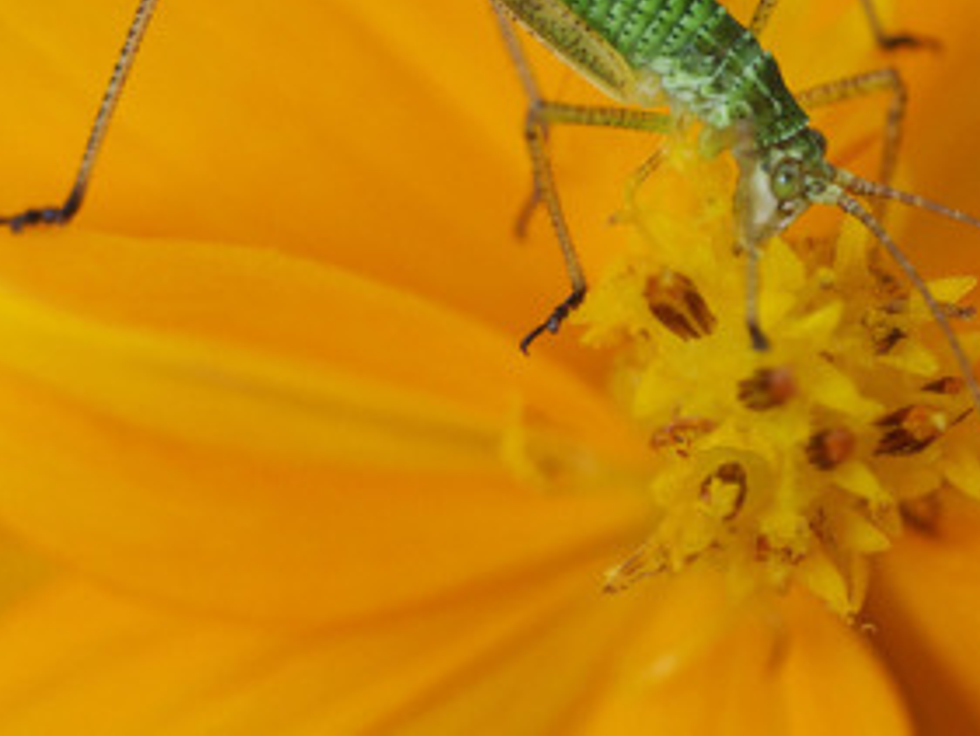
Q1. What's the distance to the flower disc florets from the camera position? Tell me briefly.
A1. From the viewpoint of this photo, the flower disc florets is 7.1 cm away.

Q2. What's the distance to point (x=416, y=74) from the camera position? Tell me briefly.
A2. From the viewpoint of this photo, point (x=416, y=74) is 7.9 cm away.

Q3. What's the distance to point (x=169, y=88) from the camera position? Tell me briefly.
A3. From the viewpoint of this photo, point (x=169, y=88) is 7.6 cm away.

